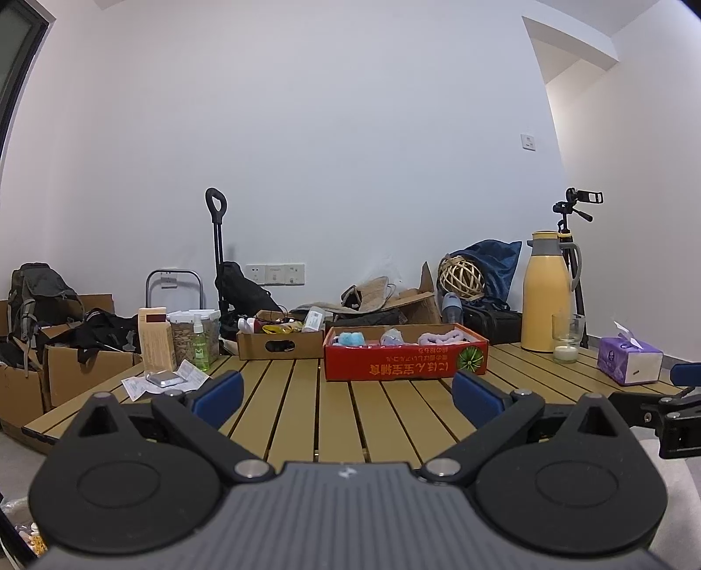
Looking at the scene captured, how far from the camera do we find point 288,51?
4.227 feet

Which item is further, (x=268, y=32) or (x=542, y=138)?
(x=542, y=138)

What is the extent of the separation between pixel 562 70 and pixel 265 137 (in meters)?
2.930

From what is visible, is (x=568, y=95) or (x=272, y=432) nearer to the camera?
(x=272, y=432)

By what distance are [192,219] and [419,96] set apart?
1.207m

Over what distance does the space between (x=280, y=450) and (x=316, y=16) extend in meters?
1.908

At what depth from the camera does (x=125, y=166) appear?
125.1 centimetres

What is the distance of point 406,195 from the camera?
4.528 feet

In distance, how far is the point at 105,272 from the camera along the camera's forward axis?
1282 millimetres

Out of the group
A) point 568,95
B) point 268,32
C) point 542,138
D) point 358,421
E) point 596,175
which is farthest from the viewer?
point 568,95

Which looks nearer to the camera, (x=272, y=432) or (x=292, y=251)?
(x=272, y=432)

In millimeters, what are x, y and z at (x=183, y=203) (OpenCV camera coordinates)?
(-749, -405, 1302)

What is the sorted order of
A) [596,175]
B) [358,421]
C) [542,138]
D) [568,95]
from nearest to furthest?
[358,421]
[542,138]
[596,175]
[568,95]

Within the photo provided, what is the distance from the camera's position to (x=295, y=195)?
1.347 m

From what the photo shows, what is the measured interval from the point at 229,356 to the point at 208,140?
3.461 ft

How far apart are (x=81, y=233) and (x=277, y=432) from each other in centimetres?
161.1

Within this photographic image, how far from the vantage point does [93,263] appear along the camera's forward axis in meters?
1.268

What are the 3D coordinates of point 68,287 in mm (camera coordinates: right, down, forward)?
(-1361, -27, 1146)

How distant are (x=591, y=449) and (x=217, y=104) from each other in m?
1.687

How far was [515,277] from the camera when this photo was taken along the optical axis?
4.692ft

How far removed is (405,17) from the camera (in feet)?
4.313

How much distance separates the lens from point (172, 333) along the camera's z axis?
67.3cm

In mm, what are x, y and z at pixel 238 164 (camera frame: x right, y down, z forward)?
(-490, -571, 1316)
